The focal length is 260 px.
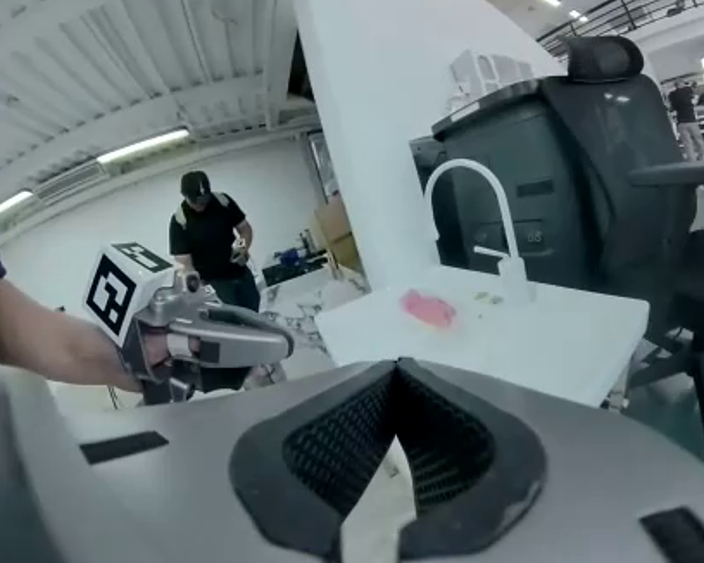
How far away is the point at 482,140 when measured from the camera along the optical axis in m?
0.727

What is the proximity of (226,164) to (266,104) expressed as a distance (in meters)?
1.245

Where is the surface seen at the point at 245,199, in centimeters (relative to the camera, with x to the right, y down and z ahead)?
(-159.5, -115.9, 369.0)

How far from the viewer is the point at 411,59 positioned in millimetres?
1583

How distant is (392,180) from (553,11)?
6088mm

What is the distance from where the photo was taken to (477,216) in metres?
0.896

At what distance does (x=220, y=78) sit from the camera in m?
2.217

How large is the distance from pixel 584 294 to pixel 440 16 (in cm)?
272.9

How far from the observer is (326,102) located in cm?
80.6

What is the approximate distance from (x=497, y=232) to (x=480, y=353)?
1.763ft

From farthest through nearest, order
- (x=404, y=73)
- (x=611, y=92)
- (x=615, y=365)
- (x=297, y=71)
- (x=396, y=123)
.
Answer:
(x=297, y=71) > (x=404, y=73) > (x=396, y=123) > (x=611, y=92) > (x=615, y=365)

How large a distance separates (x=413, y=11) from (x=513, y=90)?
80.05 inches

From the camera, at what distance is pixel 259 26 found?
5.162 ft

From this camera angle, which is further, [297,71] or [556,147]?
[297,71]

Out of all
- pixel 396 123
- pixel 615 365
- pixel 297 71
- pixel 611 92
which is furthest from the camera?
pixel 297 71

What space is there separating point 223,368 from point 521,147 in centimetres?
87.6

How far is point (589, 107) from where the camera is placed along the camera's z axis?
0.420 metres

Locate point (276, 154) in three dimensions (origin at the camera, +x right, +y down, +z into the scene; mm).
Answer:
(-1190, -1870, 3665)

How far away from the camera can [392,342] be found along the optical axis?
2.185ft

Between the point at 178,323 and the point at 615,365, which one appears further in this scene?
the point at 615,365

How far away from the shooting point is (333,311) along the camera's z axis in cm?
90.8

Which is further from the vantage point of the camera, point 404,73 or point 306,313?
point 404,73

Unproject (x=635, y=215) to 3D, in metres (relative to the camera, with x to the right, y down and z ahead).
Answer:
(0.709, -0.140, 0.414)
